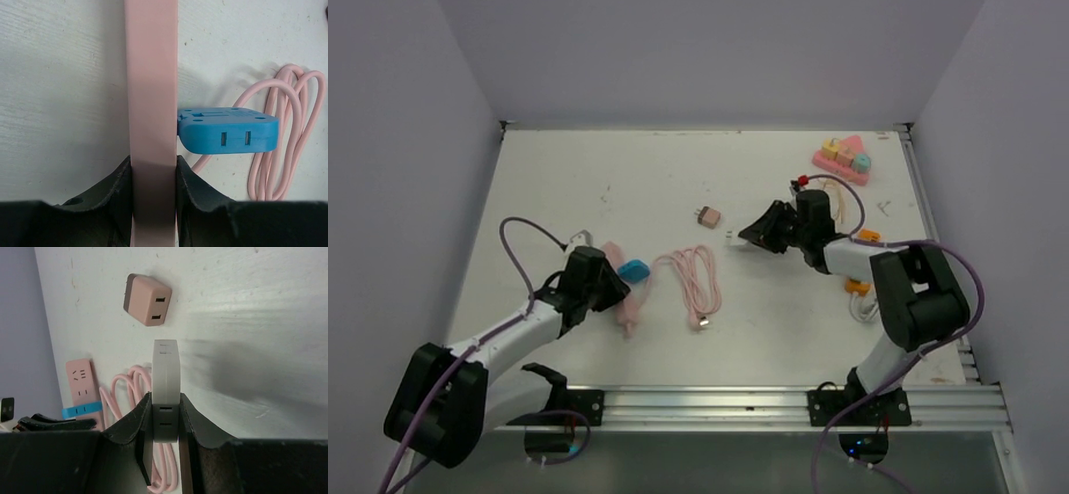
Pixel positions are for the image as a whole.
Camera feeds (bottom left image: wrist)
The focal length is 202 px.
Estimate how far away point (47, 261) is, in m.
0.513
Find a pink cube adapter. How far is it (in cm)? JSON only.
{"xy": [148, 300], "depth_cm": 19.2}
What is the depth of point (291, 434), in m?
0.138
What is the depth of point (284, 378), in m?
0.135
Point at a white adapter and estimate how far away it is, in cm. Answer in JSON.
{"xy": [166, 370], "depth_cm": 11.5}
